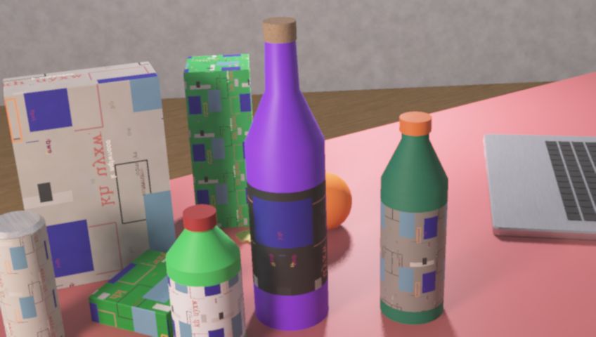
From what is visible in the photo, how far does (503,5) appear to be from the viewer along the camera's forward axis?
4.01 m

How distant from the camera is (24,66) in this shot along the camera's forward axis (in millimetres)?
4034

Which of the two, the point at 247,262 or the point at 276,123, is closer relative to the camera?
the point at 276,123

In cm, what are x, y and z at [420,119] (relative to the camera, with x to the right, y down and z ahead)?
(11.3, -4.5, 75.5)

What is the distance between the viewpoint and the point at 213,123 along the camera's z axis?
968 millimetres

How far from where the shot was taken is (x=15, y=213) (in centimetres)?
77.0

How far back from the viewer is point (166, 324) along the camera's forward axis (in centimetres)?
79.4

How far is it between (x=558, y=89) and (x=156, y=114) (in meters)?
0.89

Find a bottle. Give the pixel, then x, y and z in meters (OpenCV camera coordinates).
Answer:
[205, 279], at (-0.082, 0.098, 0.727)

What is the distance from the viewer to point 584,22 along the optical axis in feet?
13.31

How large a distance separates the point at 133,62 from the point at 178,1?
0.38 metres

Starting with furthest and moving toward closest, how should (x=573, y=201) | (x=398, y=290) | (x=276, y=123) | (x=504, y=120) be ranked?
(x=504, y=120) → (x=573, y=201) → (x=398, y=290) → (x=276, y=123)

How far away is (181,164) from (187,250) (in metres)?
2.61

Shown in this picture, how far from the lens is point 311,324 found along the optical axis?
0.81 metres

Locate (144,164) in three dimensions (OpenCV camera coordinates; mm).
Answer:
(-164, -4, 879)

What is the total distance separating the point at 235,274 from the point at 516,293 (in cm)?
31.0

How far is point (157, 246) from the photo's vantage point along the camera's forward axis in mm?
919

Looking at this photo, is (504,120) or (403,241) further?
(504,120)
